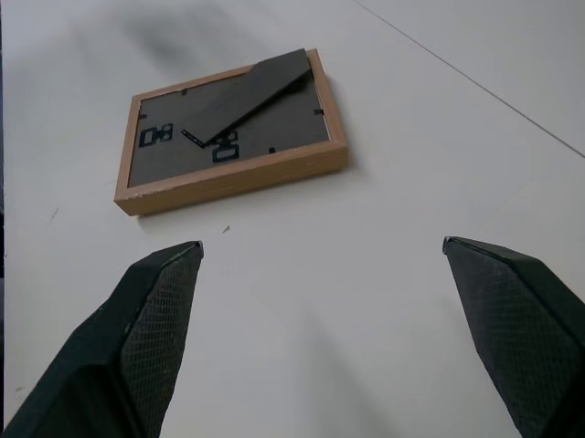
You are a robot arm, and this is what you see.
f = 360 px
> Taking the point at column 243, row 198 as the reference, how far behind it is the point at column 344, row 16 in depth?
Options: 10.2 centimeters | 35.4 centimeters | 19.0 centimeters | 65.7 centimeters
10.2 centimeters
> The point at column 200, row 165 or the point at column 169, row 336, which one's closer?
Options: the point at column 200, row 165 | the point at column 169, row 336
the point at column 169, row 336
> How much is the distance from the point at column 169, row 336 to the point at column 243, row 198?
Options: 18.0 centimeters | 10.5 centimeters | 30.9 centimeters | 53.1 centimeters
18.0 centimeters
> From the camera, how far is the point at column 279, row 80?
Options: 43.9 centimeters | 28.0 centimeters
28.0 centimeters
> What's the depth of the point at column 214, row 148 in this frame?
Options: 13.7 centimeters | 25.8 centimeters
25.8 centimeters
> What's the camera depth reading for the point at column 494, row 300?
Options: 13.3 centimeters | 7.9 centimeters | 4.7 centimeters
7.9 centimeters
